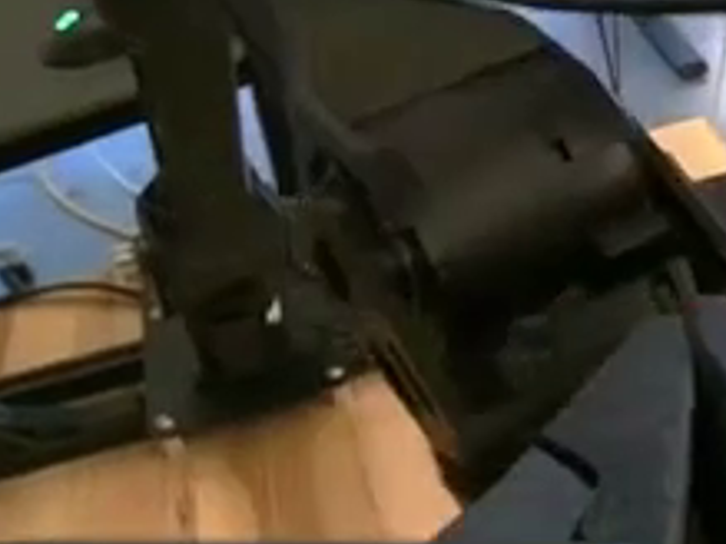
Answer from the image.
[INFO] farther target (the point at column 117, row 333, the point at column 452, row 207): the point at column 117, row 333
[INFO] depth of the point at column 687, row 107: 248.8 cm
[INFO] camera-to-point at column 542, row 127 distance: 24.5 cm
